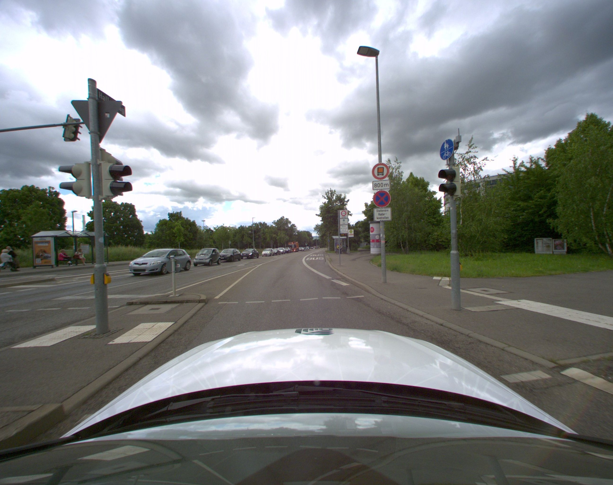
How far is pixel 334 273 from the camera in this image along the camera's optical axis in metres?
12.5

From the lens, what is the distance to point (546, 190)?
21.6m

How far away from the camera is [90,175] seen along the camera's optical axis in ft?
12.6

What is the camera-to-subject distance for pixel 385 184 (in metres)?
7.94

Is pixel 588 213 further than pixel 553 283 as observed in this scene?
Yes

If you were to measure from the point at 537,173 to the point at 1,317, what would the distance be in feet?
112

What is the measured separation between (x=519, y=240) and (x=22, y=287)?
35.7 metres

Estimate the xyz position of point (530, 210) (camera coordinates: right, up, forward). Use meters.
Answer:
(19.84, 2.72, 20.69)

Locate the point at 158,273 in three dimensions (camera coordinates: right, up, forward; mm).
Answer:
(-8515, -1770, 12786)

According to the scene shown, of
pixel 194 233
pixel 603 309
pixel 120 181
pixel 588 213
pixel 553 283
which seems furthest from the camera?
pixel 194 233

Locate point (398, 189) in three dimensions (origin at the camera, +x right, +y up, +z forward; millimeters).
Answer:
(8299, 4846, 21722)

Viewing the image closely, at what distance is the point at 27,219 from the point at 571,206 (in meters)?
46.0

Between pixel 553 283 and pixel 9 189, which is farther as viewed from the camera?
pixel 9 189

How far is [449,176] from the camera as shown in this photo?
4.57 m

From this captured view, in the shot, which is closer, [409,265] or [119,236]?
[409,265]

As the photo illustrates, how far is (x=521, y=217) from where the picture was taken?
2309cm

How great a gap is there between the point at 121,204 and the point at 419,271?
44481mm

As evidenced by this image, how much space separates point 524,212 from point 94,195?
30032mm

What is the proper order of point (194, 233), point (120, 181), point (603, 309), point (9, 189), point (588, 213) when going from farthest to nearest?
point (194, 233), point (9, 189), point (588, 213), point (603, 309), point (120, 181)

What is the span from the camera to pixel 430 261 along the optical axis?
45.7 ft

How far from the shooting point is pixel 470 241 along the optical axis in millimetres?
15575

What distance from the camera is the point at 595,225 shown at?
13623 mm

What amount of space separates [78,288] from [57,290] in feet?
2.07
